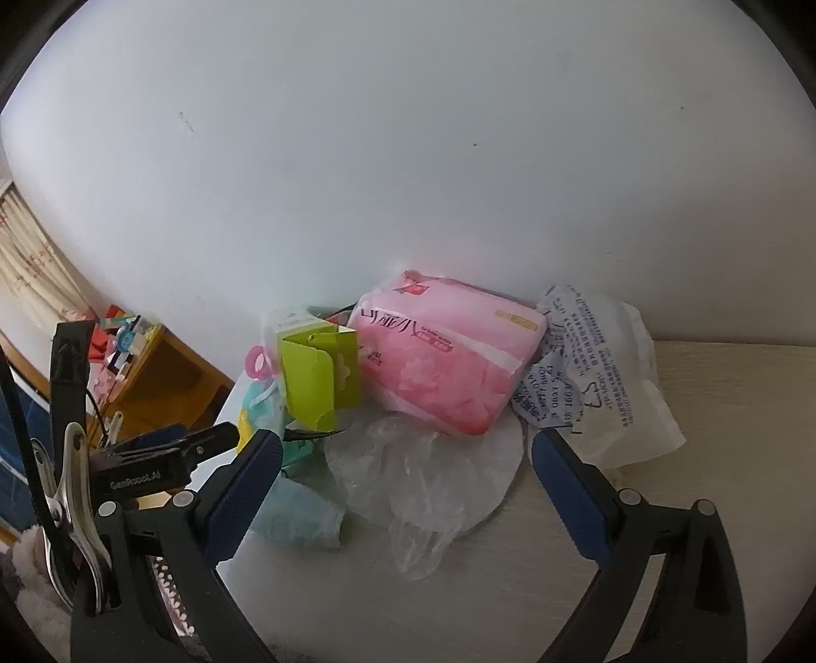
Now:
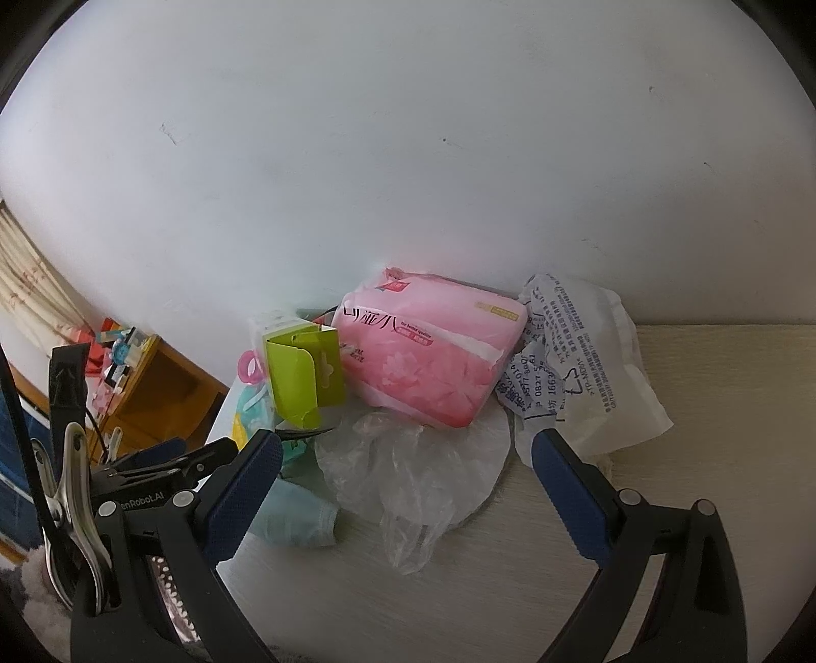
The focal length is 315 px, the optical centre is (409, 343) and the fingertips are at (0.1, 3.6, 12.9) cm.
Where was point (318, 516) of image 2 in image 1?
[324, 518]
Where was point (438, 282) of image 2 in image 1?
[458, 288]
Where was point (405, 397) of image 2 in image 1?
[422, 403]
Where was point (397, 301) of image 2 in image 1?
[416, 304]
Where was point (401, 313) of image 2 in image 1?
[420, 318]
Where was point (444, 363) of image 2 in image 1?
[463, 371]
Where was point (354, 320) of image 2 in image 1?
[371, 322]
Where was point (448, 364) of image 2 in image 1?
[467, 372]
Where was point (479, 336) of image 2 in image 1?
[498, 344]
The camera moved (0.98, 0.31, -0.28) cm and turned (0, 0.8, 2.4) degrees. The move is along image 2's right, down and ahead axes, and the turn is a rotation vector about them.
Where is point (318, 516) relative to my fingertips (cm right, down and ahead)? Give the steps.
In image 1: (324, 518)
Lens distortion: too large to triangulate
Depth: about 25.2 cm
Right of the camera: about -8.4 cm
Down from the camera: about 16.1 cm
Offset = (right, down, depth) - fingertips = (-8.4, 16.1, 25.2) - (0.1, 3.6, 12.9) = (-8.5, 12.5, 12.3) cm
Is that point where the fingertips would close? no
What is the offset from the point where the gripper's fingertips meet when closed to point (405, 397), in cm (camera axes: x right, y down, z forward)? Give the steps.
In image 1: (422, 403)
Lens distortion: small
With the camera's turn undone = (422, 403) rotated by (0, -0.8, -2.4) degrees = (420, 402)
Disparity in x = 420 - 405 = 15 px
Pixels from centre = 420 - 409 = 11 px
Depth = (focal length * move right - pixels from centre * move ahead) / disparity = (315 * 0.98 - 11 * (-0.28)) / 15 = (308.7 - (-3.08)) / 15 = 311.78 / 15 = 20.8 cm
Right of the camera = (x - centre x) * depth / focal length = (405 - 409) * 20.8 / 315 = -0.3 cm
Down from the camera = (y - centre y) * depth / focal length = (397 - 343) * 20.8 / 315 = 3.6 cm
Offset = (right, down, depth) - fingertips = (-0.3, 3.6, 20.8) - (0.1, 3.6, 12.9) = (-0.4, 0.0, 7.9) cm
Is that point where the fingertips would close? no
